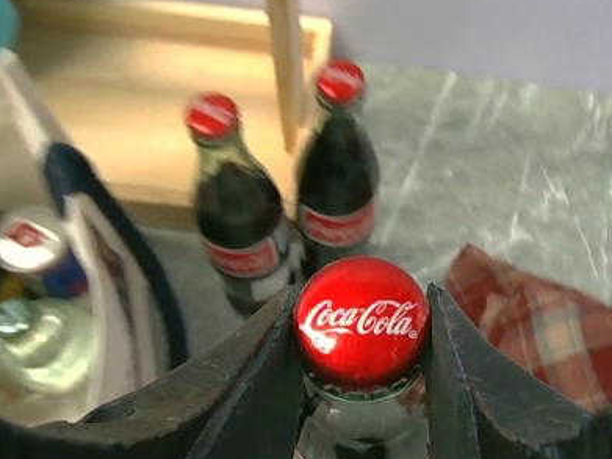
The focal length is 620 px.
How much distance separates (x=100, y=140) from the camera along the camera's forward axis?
65.7 centimetres

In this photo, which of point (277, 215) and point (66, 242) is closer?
point (277, 215)

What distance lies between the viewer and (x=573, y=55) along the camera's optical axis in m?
0.64

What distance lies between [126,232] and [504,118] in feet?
1.44

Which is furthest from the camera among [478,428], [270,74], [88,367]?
[270,74]

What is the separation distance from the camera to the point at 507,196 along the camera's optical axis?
621 mm

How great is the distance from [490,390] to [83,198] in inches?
12.05

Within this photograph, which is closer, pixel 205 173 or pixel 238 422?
pixel 238 422

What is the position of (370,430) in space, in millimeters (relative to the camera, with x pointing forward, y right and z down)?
(150, 16, 49)

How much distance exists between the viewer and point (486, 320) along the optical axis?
54.3cm

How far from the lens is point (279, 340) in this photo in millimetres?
115

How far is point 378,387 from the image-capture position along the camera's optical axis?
0.398 feet

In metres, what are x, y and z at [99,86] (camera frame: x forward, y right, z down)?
(0.685, -0.218, -0.152)

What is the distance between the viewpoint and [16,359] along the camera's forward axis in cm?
43.8

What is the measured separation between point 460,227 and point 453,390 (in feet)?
1.77

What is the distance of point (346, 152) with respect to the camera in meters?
0.38

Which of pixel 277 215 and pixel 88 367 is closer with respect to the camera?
pixel 277 215

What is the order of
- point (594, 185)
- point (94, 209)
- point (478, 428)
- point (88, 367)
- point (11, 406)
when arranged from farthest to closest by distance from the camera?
1. point (594, 185)
2. point (11, 406)
3. point (88, 367)
4. point (94, 209)
5. point (478, 428)

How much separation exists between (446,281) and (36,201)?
0.36 meters

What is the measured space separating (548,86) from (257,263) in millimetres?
433

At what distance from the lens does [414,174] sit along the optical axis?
2.085 feet

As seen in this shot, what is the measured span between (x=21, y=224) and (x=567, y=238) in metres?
0.49

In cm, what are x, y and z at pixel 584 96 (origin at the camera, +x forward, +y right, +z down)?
(67.2, 32.0, -15.3)
